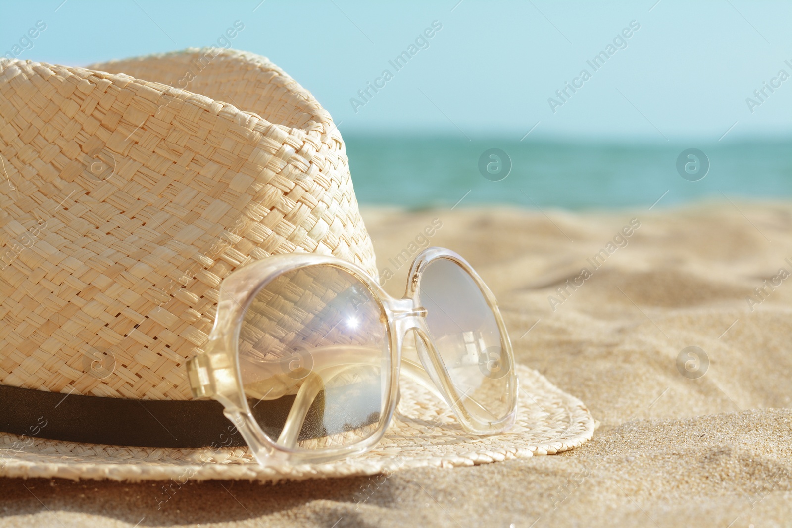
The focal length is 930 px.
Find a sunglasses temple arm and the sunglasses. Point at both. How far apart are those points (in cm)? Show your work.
Sunglasses temple arm: at (300, 410), depth ≈ 31.3 cm
Sunglasses: at (351, 352), depth ≈ 32.3 cm
Gap in the image plane ≈ 2.5 cm
Depth gap = 32.3 - 31.3 = 1.0 cm
Distance = sqrt(gap in the image plane^2 + depth gap^2) = sqrt(2.5^2 + 1.0^2) = 2.7 cm
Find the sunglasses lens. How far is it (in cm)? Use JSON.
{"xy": [315, 360], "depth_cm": 31.8}
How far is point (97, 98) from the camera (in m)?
0.330
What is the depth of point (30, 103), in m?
0.339
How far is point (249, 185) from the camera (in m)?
0.322
